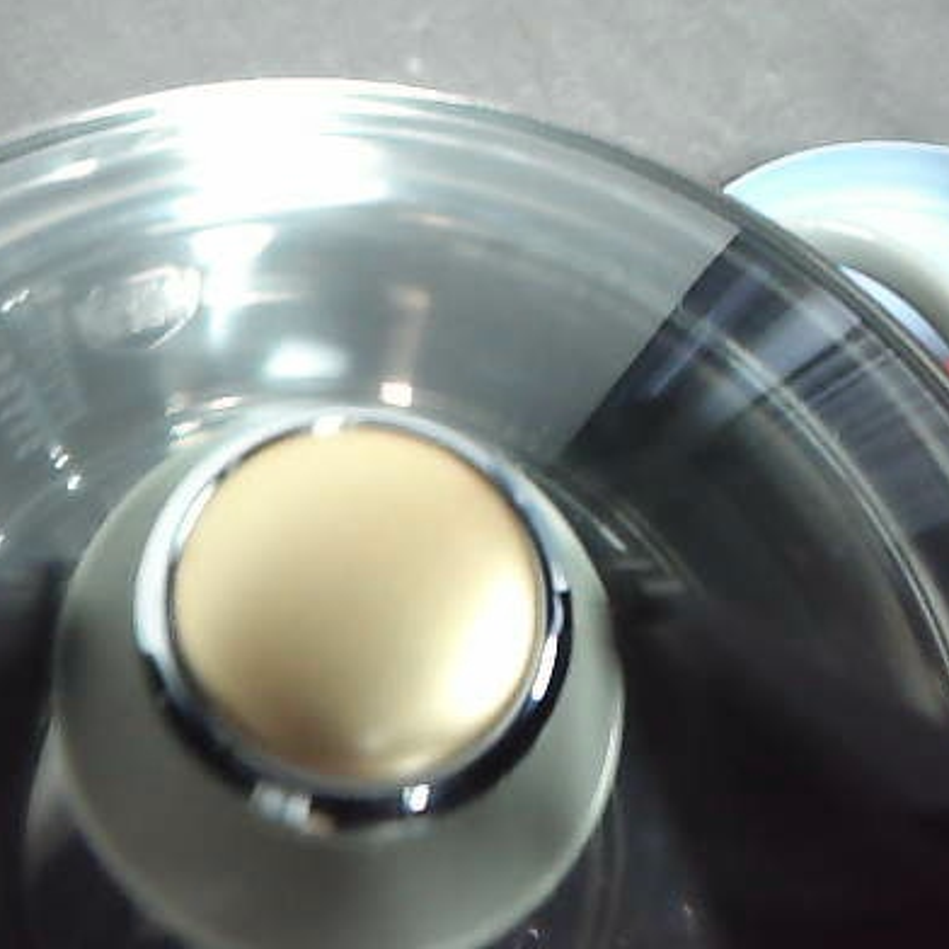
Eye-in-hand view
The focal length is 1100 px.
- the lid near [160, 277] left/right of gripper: left
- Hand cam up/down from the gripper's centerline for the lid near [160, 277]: up
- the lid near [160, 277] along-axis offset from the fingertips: 102 mm
